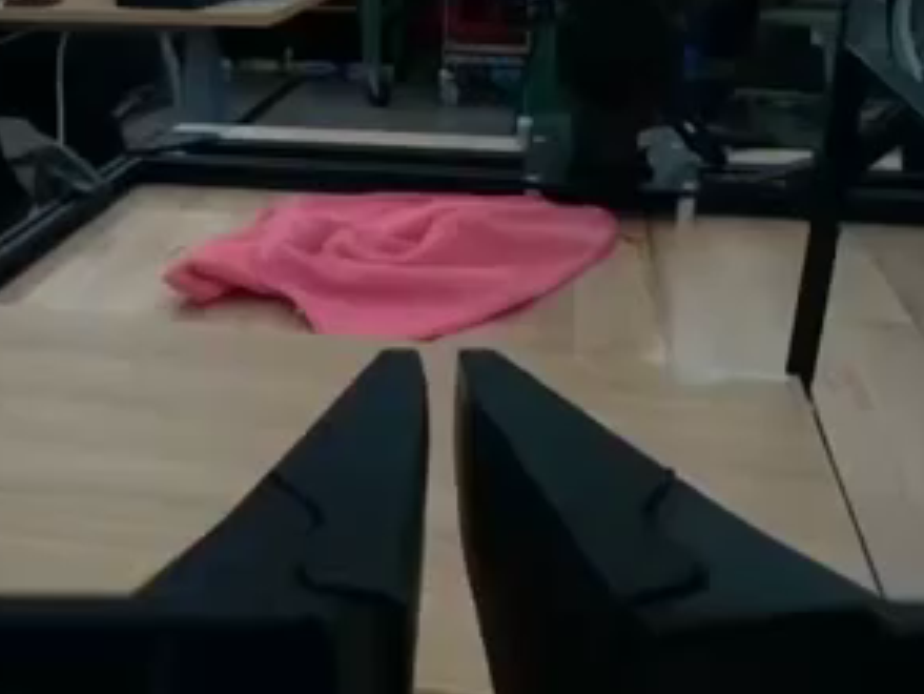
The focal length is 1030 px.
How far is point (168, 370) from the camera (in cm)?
43.4
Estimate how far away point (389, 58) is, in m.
4.998
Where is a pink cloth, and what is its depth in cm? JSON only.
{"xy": [402, 266], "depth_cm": 60.4}
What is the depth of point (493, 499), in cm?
9.0
